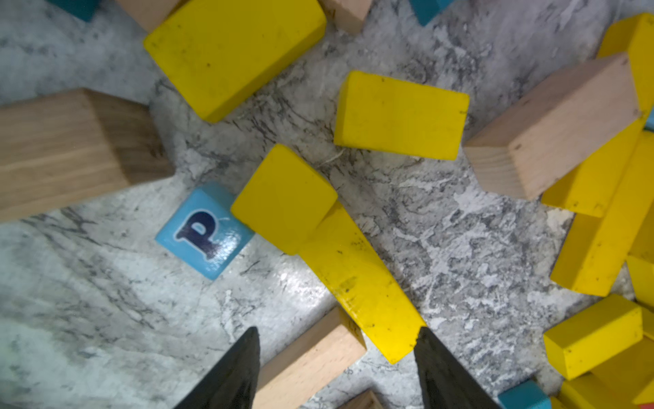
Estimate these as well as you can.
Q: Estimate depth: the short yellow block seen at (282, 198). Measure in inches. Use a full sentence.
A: The camera depth at the short yellow block seen at (282, 198) is 3.2 inches.
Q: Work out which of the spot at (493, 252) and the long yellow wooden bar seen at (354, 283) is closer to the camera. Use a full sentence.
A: Between the spot at (493, 252) and the long yellow wooden bar seen at (354, 283), the lens is nearest to the long yellow wooden bar seen at (354, 283).
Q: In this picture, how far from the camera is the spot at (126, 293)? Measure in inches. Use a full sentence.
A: From the viewpoint of this photo, the spot at (126, 293) is 4.4 inches away.
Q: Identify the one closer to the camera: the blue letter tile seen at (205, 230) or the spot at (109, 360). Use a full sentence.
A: The blue letter tile seen at (205, 230) and the spot at (109, 360) differ in depth, and the closer of them is the blue letter tile seen at (205, 230).
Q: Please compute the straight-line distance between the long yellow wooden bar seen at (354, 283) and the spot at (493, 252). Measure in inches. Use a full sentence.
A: The estimated distance from the spot at (493, 252) to the long yellow wooden bar seen at (354, 283) is 3.5 inches.
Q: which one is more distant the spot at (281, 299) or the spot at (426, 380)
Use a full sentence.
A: Of the two, the spot at (281, 299) and the spot at (426, 380), the farther is the spot at (281, 299).
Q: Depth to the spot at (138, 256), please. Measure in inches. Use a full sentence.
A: From where the picture was taken, the spot at (138, 256) is about 4.3 inches away.
